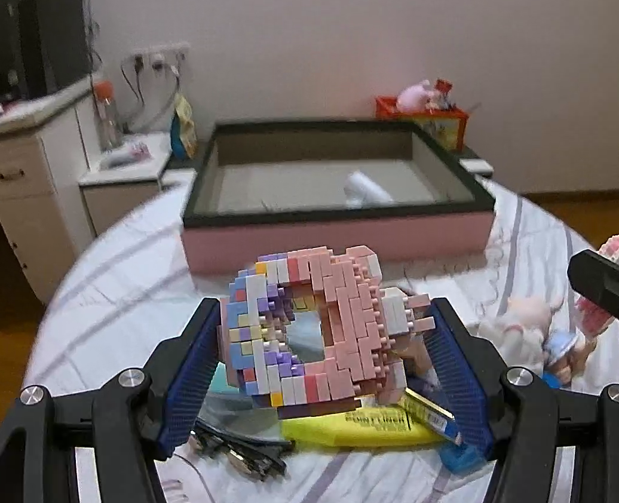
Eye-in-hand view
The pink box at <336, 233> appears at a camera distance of 30.1 centimetres.
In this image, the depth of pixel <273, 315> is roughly 10.7 centimetres.
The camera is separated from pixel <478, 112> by 145.6 centimetres.
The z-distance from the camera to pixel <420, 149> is 46.4 centimetres.
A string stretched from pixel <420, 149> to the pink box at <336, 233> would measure 23.8 centimetres.
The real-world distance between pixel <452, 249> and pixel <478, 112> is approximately 143.6 centimetres.
